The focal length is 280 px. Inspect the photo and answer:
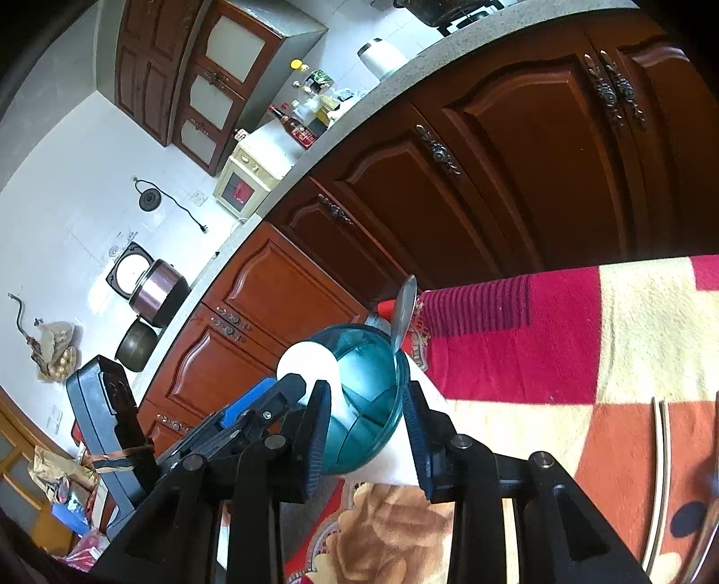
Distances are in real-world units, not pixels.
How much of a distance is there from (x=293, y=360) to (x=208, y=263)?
55.01 inches

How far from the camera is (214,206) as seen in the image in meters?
1.392

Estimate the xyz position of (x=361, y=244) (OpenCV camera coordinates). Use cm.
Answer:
(-0.2, -25.9, 93.9)

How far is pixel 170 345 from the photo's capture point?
812 millimetres

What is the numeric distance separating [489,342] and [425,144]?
48.4 centimetres

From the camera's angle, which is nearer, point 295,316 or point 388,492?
point 388,492

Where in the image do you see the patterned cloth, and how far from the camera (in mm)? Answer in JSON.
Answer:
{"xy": [584, 359], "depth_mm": 168}

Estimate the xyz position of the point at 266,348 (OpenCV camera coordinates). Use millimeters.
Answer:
(-379, 119, 1050)

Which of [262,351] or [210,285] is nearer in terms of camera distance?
[210,285]

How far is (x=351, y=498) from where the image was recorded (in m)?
0.274

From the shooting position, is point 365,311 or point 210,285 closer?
point 210,285

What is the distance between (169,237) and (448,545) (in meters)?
1.694

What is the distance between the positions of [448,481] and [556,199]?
63.7 cm

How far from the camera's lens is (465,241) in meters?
0.714

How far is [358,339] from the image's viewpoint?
23.5 cm

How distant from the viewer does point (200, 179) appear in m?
1.329

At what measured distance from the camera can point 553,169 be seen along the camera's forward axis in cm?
40.1

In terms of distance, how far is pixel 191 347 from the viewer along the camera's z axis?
2.840ft
